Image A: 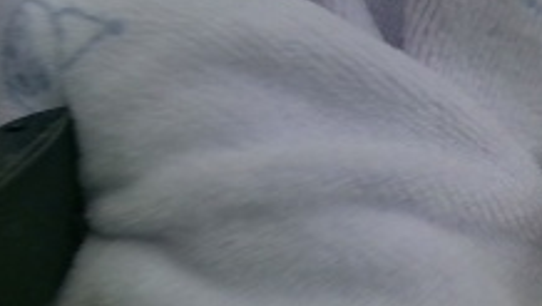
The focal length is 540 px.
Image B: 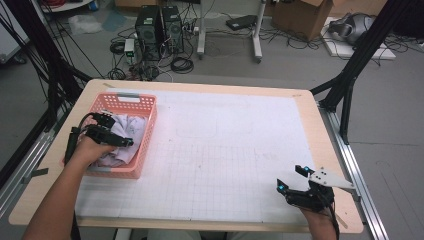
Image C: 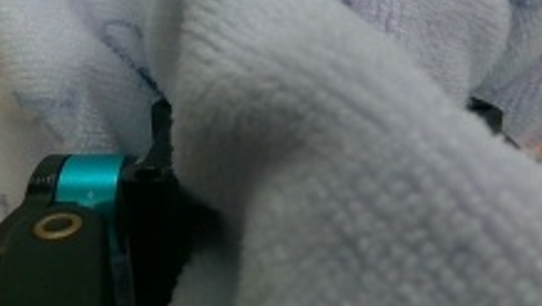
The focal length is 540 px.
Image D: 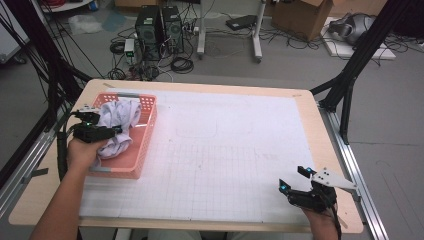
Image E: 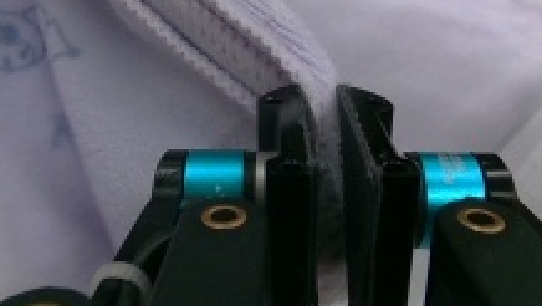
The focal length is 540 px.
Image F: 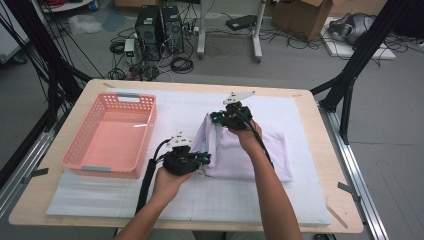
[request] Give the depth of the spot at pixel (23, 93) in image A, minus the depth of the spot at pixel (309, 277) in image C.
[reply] 29 millimetres
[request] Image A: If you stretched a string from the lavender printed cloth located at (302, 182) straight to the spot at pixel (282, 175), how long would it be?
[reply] 3 millimetres
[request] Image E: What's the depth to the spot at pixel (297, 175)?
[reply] 81 millimetres
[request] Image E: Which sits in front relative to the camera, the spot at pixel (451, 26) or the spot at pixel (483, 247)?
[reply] the spot at pixel (483, 247)
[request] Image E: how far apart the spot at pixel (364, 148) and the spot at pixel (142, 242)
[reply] 36 millimetres
